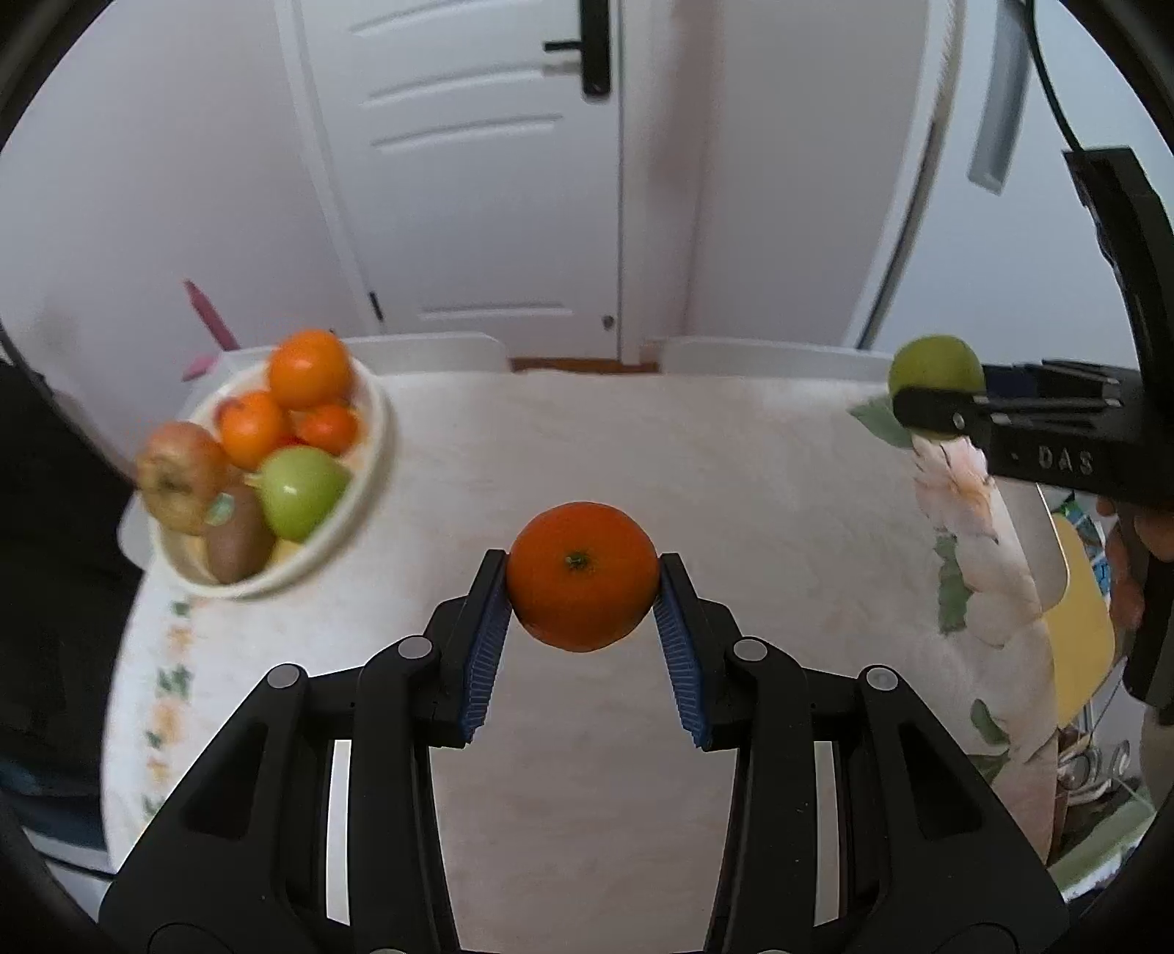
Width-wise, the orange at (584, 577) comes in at 1.4 inches.
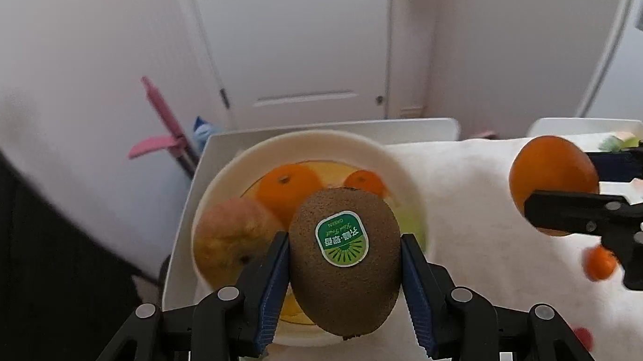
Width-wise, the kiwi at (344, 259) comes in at 1.6 inches.
